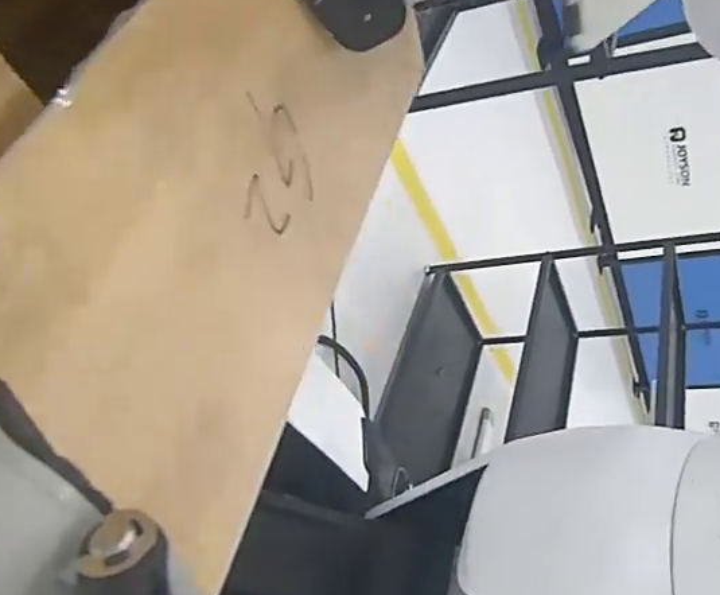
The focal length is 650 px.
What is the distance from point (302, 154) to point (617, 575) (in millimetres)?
366

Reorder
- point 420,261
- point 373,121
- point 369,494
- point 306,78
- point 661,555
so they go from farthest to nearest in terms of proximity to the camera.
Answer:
point 420,261
point 369,494
point 661,555
point 373,121
point 306,78

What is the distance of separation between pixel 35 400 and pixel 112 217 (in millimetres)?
48

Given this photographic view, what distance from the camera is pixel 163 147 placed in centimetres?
18.7

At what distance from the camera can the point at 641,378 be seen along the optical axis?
3657 millimetres

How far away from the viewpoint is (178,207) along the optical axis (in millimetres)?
190

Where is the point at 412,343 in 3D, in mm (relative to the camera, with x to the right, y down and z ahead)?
(146, 130, 1815)

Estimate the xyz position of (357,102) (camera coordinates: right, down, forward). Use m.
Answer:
(0.000, -0.081, 0.282)

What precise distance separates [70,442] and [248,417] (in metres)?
0.062

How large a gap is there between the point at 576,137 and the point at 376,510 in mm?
2848

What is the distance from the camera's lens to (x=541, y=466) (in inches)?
21.11

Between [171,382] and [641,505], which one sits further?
[641,505]

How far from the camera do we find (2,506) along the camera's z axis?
0.270 ft

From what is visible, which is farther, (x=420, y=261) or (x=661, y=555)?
(x=420, y=261)

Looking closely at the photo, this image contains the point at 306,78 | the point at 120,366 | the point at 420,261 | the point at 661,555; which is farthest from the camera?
the point at 420,261

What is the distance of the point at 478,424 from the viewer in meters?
2.127

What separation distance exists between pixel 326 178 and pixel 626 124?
3.266 metres

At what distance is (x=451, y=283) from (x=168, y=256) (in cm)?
189.3

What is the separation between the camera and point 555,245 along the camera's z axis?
3131mm

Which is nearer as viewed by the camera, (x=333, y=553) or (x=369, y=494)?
(x=333, y=553)

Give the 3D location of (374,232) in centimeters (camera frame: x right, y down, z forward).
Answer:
(4.3, -17.7, 182.1)

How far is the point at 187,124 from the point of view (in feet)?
0.640

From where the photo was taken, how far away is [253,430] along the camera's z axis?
0.211 m
